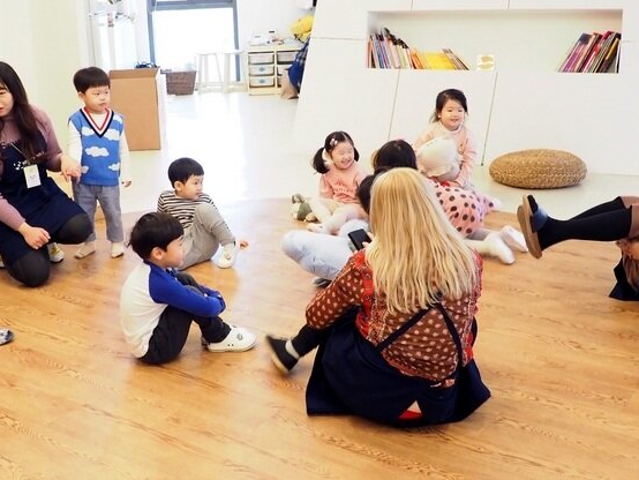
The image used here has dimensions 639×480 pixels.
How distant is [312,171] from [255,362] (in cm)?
314

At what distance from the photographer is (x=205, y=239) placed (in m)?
4.40

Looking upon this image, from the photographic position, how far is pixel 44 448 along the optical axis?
2.81m

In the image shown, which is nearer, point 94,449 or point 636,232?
point 94,449

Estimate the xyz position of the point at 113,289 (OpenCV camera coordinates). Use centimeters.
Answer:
(-97, 23, 417)

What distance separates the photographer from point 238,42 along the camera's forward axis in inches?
463

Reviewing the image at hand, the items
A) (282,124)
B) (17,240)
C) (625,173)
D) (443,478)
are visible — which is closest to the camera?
(443,478)

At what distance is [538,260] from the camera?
4.48 metres

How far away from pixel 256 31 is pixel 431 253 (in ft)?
31.2

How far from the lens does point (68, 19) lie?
6177mm

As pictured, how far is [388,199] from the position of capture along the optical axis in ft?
8.61

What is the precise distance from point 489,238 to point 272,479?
222cm

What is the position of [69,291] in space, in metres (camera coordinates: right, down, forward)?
(-1.18, 0.24, 4.14)

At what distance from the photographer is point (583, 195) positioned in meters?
5.57

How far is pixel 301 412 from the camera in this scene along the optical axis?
9.98 feet

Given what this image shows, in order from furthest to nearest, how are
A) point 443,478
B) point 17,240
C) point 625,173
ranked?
point 625,173
point 17,240
point 443,478

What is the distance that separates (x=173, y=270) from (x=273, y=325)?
0.55 metres

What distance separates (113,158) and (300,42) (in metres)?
6.86

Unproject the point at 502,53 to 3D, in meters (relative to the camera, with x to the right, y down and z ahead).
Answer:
(1.31, -1.35, 6.50)

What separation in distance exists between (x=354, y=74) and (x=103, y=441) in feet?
14.5

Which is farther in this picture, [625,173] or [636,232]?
[625,173]

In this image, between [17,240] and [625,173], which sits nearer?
[17,240]

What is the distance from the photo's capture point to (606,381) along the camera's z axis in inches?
129
